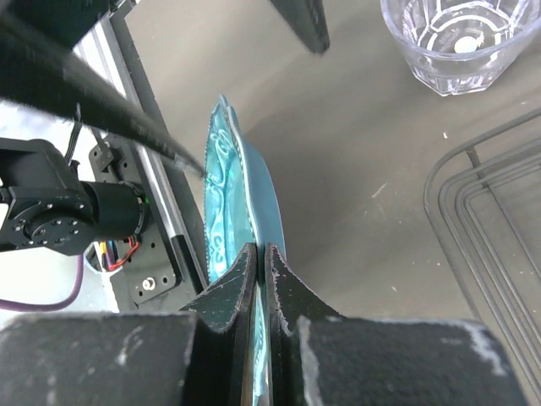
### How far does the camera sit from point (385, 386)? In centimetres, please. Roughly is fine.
3 cm.

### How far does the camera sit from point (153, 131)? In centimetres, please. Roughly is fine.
13 cm.

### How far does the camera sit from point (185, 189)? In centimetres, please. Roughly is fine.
36 cm.

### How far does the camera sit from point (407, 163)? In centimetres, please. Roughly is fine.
25 cm.

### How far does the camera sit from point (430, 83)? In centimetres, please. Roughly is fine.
23 cm.

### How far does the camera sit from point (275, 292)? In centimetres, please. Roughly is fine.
9 cm.

